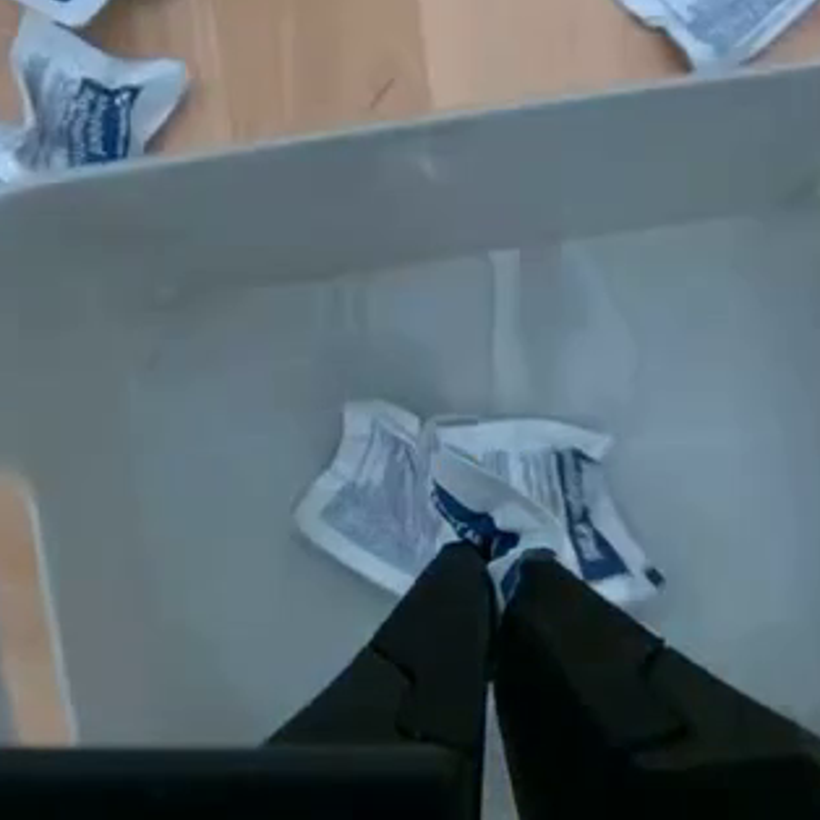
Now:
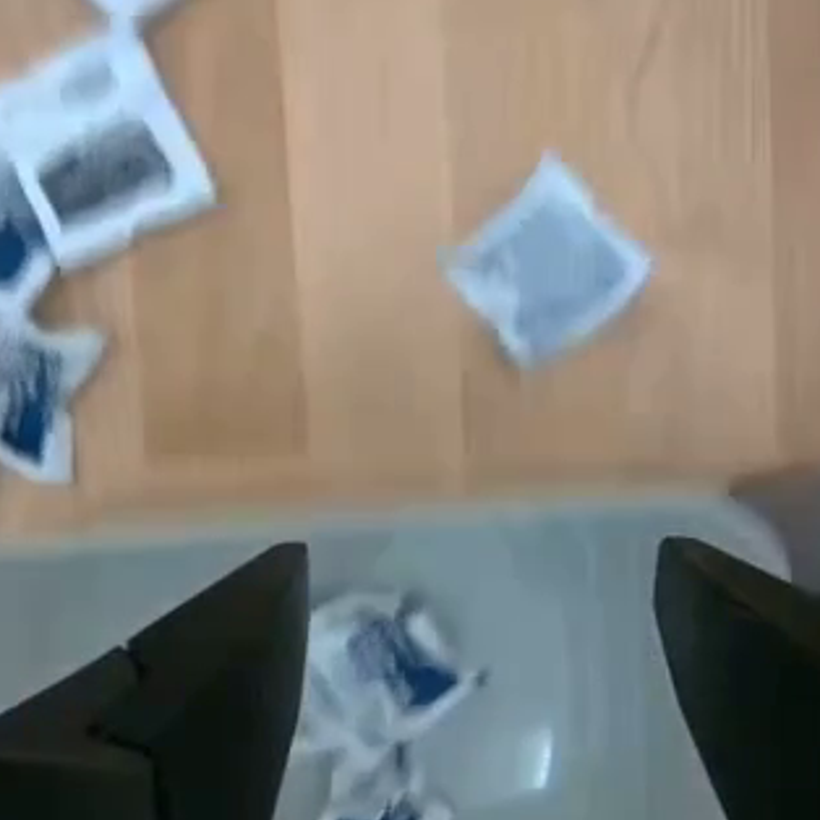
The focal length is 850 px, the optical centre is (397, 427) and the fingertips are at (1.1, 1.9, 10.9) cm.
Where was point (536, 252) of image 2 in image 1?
out of view
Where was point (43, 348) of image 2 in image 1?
[108, 84]
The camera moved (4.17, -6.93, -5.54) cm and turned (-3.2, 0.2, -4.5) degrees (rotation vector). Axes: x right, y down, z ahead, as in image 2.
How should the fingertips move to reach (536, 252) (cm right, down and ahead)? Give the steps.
In image 1: out of view, so can't triangulate
Estimated depth ≈ 24.4 cm
Right of the camera = (x - centre x) · depth / focal length = (536 - 397) · 24.4 / 850 = 4.0 cm
Down from the camera = (y - centre y) · depth / focal length = (252 - 427) · 24.4 / 850 = -5.0 cm
From the fingertips = (right, down, depth) - fingertips = (4.0, -5.0, 24.4) - (1.1, 1.9, 10.9) = (2.9, -6.9, 13.5) cm
Between the fingers? no
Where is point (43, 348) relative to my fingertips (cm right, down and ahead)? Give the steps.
In image 1: (108, 84)
Lens distortion: small
Corrected for the turn = (108, 84) rotated by (3.2, -0.2, 4.5) degrees = (128, 4)
Parallax in y = 4 - 348 = -344 px
Pixels from centre = 4 - 427 = -423 px
Depth = (focal length · move down - pixels from centre · move ahead) / parallax = (850 · (-6.93) - (-423) · (-5.54)) / (-344) = (-5890.5 - 2343.42) / (-344) = -8233.92 / (-344) = 23.9 cm
Right of the camera = (x - centre x) · depth / focal length = (43 - 397) · 23.9 / 850 = -10.0 cm
Down from the camera = (y - centre y) · depth / focal length = (348 - 427) · 23.9 / 850 = -2.2 cm
From the fingertips = (right, down, depth) - fingertips = (-10.0, -2.2, 23.9) - (1.1, 1.9, 10.9) = (-11.1, -4.1, 13.0) cm
Between the fingers? no
